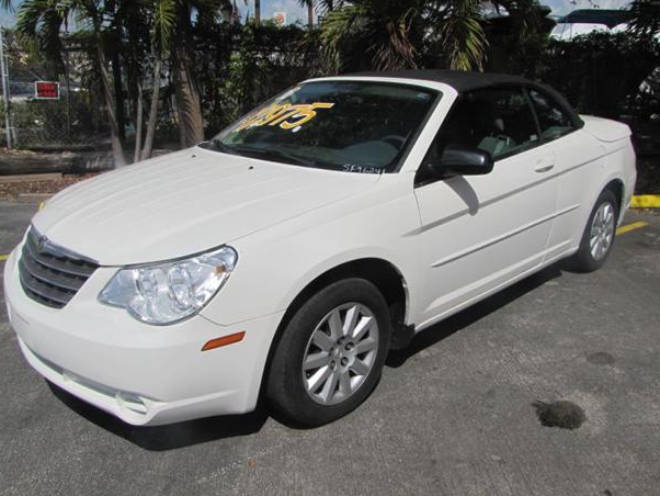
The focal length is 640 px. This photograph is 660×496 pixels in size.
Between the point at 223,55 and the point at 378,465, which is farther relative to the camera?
the point at 223,55

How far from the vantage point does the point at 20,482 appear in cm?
272

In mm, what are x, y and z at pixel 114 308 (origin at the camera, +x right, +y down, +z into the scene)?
(-856, 242, 2523)

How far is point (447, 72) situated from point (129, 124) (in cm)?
775

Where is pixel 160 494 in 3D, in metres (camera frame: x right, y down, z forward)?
(-0.70, 1.02, 2.63)

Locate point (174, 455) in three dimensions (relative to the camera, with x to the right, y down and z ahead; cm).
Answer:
(-70, 94, 288)

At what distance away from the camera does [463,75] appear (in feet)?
13.4

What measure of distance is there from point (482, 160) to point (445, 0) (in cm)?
494

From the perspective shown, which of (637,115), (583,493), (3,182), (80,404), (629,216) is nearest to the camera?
(583,493)

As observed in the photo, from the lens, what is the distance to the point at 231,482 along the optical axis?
269cm

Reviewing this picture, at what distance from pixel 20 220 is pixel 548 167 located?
5.75m

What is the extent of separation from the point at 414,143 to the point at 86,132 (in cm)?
873

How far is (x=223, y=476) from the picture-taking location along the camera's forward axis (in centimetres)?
273

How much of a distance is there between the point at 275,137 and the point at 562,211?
1994 mm

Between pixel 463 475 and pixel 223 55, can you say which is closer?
pixel 463 475

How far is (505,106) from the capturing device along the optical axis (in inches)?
162

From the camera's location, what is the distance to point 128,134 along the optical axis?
35.1 feet

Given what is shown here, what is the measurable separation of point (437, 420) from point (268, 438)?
0.83 metres

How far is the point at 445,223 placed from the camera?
3.33 m

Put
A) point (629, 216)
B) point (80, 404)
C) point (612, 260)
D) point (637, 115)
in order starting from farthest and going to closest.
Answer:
1. point (637, 115)
2. point (629, 216)
3. point (612, 260)
4. point (80, 404)

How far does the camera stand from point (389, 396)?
3335 mm

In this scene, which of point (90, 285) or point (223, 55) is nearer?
point (90, 285)

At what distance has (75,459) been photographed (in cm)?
286
